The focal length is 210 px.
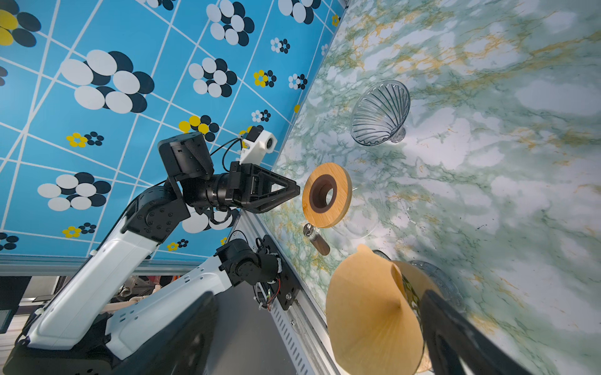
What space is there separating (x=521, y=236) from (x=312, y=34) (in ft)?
2.41

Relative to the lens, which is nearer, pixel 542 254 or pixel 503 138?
pixel 542 254

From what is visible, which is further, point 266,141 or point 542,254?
point 266,141

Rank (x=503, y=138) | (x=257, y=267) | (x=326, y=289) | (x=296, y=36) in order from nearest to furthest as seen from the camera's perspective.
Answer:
(x=503, y=138), (x=326, y=289), (x=257, y=267), (x=296, y=36)

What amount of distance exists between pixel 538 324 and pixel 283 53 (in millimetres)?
774

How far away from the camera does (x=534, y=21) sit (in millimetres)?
301

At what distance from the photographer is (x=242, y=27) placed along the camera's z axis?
0.58 metres

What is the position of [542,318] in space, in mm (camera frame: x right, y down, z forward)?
(244, 140, 227)

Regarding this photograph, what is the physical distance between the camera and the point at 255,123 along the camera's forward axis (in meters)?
0.70

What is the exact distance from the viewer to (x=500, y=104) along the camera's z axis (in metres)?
0.30

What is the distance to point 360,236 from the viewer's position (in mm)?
410

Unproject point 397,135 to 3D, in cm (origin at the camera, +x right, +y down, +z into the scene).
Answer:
(15.0, -8.3, 39.5)

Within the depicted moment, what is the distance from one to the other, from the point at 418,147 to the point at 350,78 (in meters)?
0.28

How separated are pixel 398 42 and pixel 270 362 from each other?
0.74m

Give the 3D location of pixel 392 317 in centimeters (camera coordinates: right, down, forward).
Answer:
(8.0, 13.7, 22.7)

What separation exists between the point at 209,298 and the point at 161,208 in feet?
1.02

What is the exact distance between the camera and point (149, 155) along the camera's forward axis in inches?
22.53

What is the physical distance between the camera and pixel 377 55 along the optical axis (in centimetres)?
50.4

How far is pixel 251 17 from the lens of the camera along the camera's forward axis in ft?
1.92

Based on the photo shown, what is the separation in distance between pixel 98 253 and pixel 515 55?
0.68 m

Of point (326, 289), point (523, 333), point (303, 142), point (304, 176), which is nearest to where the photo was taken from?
point (523, 333)

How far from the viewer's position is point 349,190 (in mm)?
310

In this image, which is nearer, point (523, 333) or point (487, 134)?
point (523, 333)
